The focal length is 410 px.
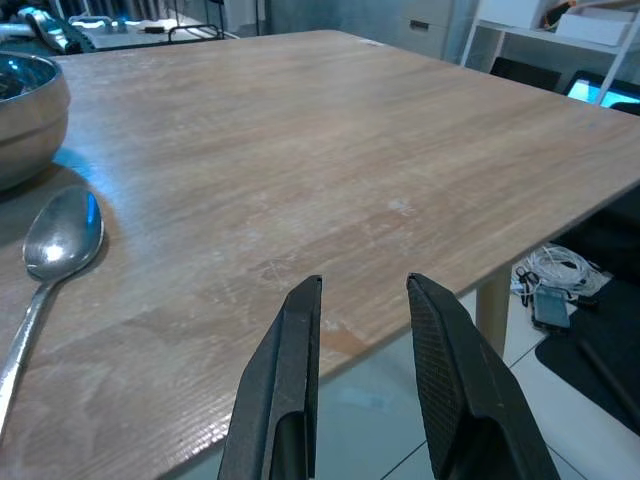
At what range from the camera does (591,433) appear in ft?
2.70

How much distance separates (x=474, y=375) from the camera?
0.230 feet

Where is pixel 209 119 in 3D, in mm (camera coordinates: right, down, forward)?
(-112, -115, 409)

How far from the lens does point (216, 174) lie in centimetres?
31.5

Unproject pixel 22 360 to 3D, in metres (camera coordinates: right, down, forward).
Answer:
(-0.128, 0.054, 0.173)

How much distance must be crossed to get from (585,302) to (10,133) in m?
1.28

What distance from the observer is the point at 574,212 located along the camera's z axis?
0.29m

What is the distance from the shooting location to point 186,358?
0.591ft

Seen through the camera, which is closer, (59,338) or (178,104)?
(59,338)

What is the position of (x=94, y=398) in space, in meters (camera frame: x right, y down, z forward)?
(-0.091, 0.067, 0.163)

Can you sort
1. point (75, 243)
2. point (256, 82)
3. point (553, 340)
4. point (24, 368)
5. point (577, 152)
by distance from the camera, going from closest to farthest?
point (24, 368)
point (75, 243)
point (577, 152)
point (256, 82)
point (553, 340)

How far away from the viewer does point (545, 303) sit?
1.07m

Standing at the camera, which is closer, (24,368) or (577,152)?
(24,368)

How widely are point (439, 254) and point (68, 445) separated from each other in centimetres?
20.3

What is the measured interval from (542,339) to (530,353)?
0.218 feet

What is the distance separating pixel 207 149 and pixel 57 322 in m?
0.20

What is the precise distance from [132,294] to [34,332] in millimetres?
44

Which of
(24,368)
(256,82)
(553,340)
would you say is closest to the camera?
(24,368)

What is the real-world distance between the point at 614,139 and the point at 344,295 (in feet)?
1.21

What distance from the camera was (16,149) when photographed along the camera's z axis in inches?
9.32

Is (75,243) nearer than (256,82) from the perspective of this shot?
Yes

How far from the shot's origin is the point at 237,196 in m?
0.29

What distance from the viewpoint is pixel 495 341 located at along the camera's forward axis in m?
0.59
